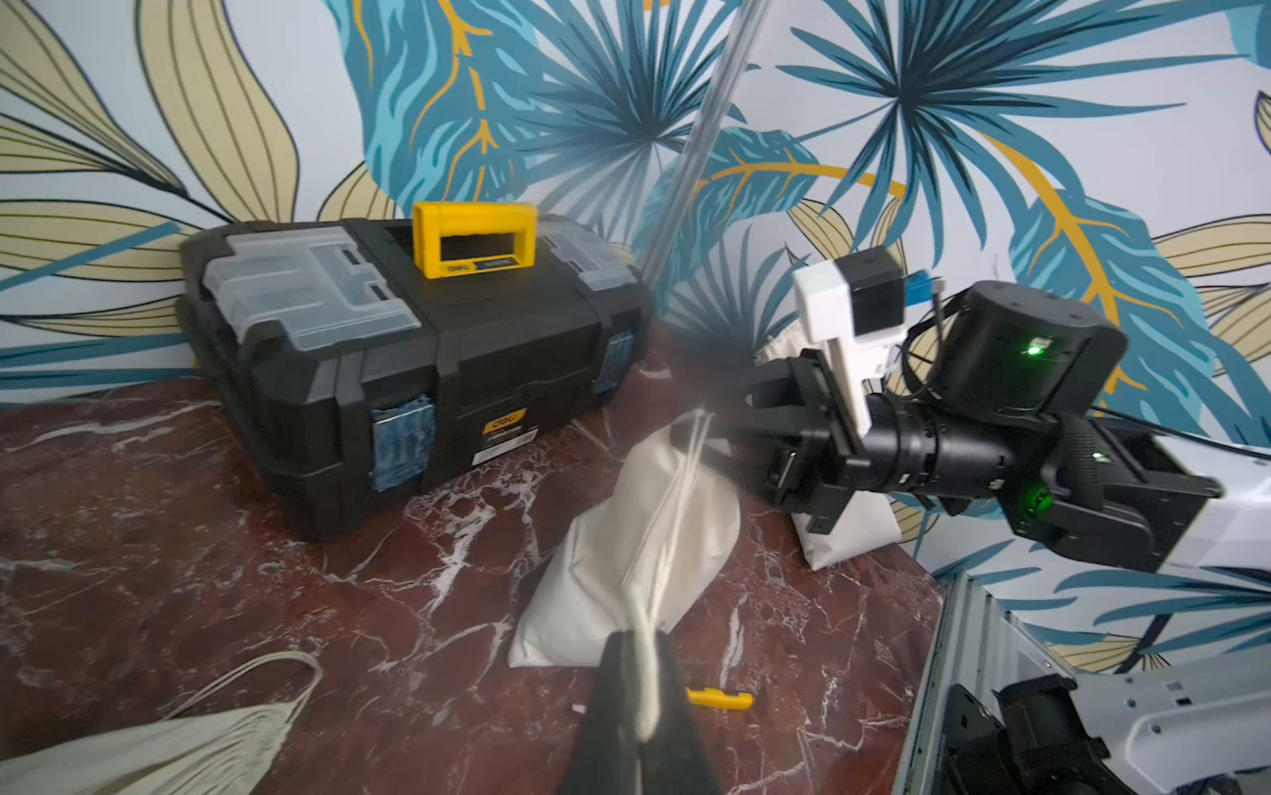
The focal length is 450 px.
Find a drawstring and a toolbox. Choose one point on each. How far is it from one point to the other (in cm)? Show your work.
Drawstring: at (280, 655), depth ~ 32.1 cm
Toolbox: at (386, 376), depth ~ 31.6 cm
Offset across the image ~ 20.5 cm
Depth offset = 32.1 - 31.6 = 0.5 cm
Straight-line distance = sqrt(offset across the image**2 + depth offset**2) = sqrt(20.5**2 + 0.5**2) = 20.5 cm
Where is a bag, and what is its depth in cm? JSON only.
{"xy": [593, 617], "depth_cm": 30.8}
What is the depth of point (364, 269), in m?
0.360
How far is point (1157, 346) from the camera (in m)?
0.512
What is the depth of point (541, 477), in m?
0.519
